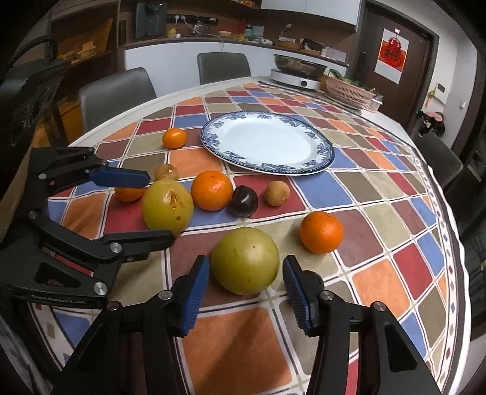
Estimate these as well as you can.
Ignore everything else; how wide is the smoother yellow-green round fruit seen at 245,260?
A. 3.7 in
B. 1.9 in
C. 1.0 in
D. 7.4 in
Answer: B
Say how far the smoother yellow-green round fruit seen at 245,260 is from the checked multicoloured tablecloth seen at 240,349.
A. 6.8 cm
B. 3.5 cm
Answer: A
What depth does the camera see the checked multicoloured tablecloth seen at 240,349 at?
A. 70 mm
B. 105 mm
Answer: B
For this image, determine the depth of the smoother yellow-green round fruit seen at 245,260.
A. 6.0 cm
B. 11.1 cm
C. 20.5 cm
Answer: B
